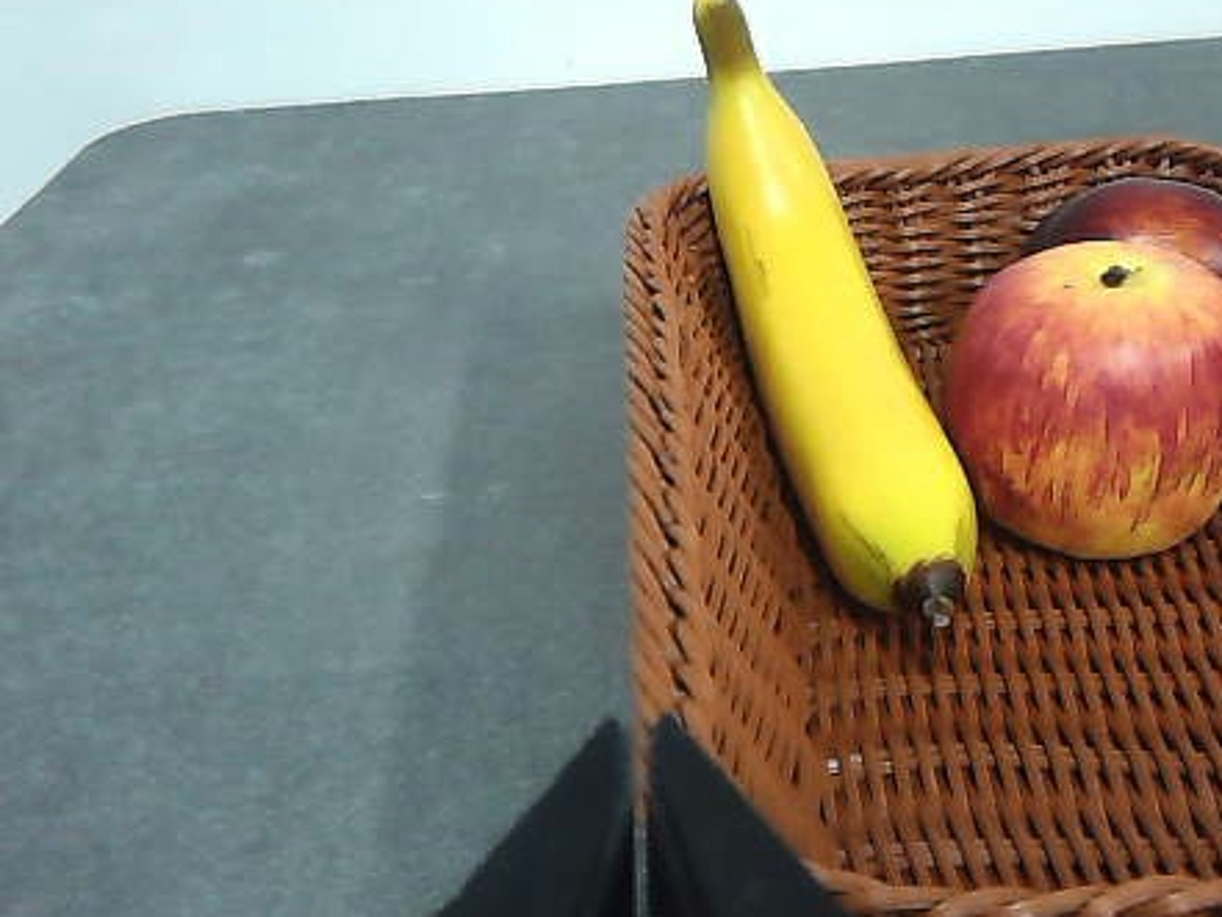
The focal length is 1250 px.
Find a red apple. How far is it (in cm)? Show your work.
Position in the image: (1098, 400)
Endpoints: (1098, 245), (1098, 558)
Size in the image = 558 - 245 = 313 px
Physical size: about 7.4 cm
Distance = focal length * physical size / size in the image = 1250 * 7.4 / 313 = 29.6 cm
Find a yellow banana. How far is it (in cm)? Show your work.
Position in the image: (829, 342)
Endpoints: (742, 325), (865, 269)
Size in the image = sqrt((865 - 742)^2 + (325 - 269)^2) = 135 px
Physical size: about 3.6 cm
Distance = focal length * physical size / size in the image = 1250 * 3.6 / 135 = 33.3 cm
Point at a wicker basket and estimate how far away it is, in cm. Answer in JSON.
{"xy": [1065, 898], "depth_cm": 17.5}
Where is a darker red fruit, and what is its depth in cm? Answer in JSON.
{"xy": [1162, 214], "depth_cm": 33.5}
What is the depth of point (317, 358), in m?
0.44
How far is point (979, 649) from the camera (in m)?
0.29
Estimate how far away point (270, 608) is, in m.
0.33
